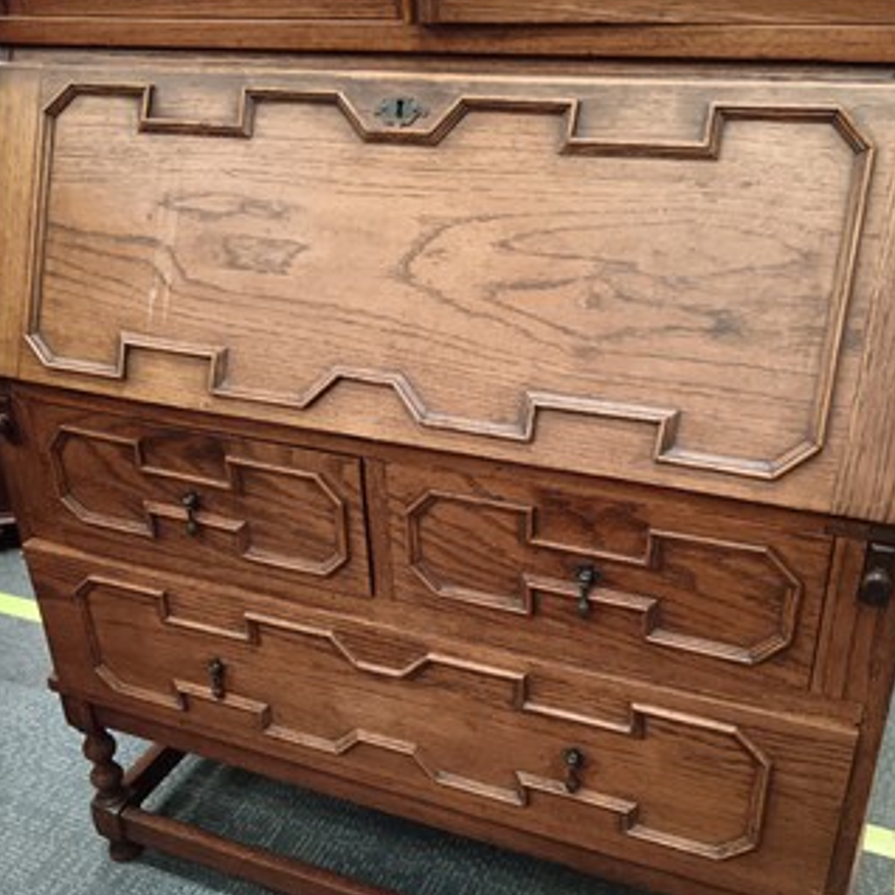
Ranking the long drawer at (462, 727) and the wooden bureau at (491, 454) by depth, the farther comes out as the long drawer.
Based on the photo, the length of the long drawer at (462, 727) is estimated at 0.86 m.
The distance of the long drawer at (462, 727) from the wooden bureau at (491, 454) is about 0.34 m.
